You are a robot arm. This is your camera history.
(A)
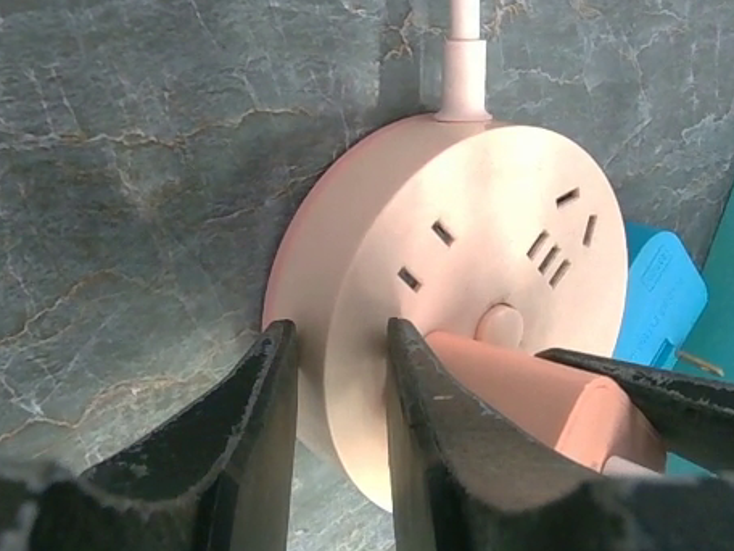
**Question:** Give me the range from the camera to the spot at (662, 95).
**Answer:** ~23.3 centimetres

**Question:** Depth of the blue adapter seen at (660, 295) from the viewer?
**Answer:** ~23.2 centimetres

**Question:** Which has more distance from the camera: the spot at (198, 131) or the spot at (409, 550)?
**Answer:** The spot at (198, 131)

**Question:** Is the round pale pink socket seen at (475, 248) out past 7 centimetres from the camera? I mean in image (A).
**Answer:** Yes

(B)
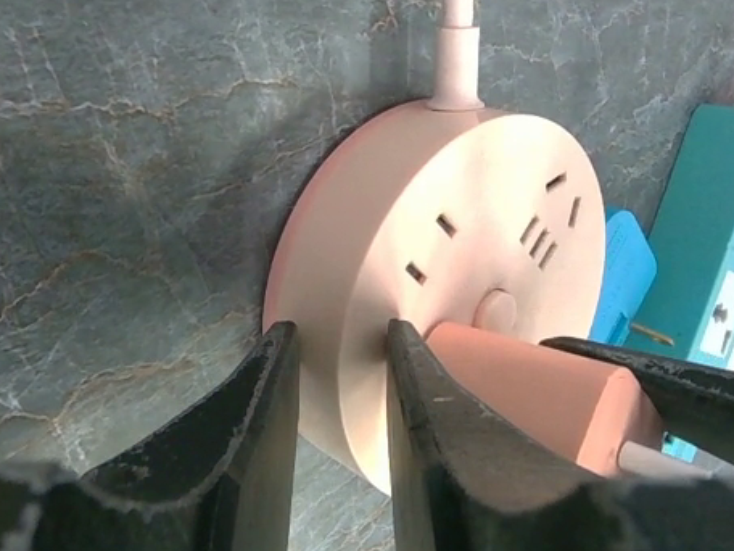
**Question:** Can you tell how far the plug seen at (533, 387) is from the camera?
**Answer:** ~13.7 centimetres

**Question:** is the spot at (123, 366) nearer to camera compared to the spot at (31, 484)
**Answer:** No

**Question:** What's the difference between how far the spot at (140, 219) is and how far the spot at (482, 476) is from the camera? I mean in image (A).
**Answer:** ~7.0 centimetres

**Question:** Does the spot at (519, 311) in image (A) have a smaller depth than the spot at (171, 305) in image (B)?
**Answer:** No

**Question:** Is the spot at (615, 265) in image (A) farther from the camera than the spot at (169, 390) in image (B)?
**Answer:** Yes

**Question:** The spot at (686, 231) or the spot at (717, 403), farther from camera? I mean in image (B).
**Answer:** The spot at (686, 231)

